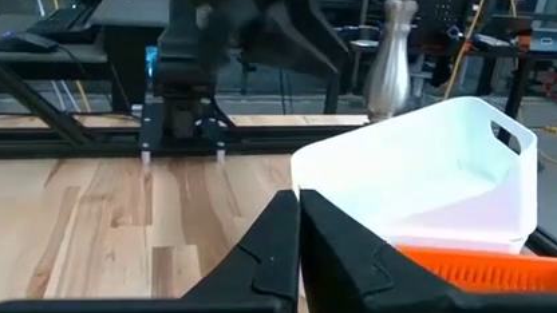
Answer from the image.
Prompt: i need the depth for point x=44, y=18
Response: It's about 44.5 inches away.

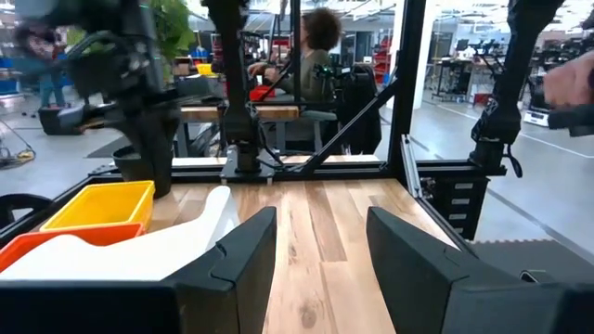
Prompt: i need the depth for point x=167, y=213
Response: It's about 23.0 inches away.

